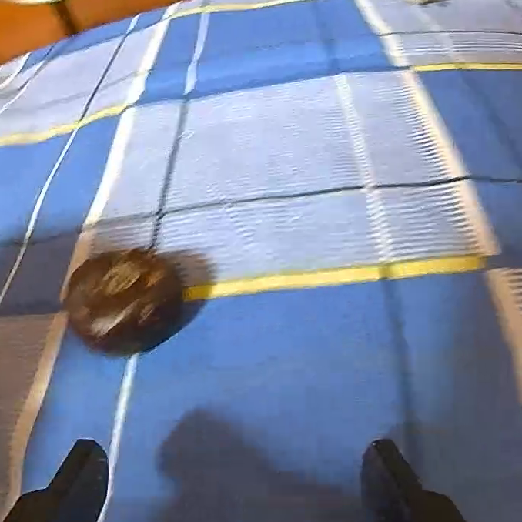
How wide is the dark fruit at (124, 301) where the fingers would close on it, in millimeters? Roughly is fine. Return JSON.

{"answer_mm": 45}

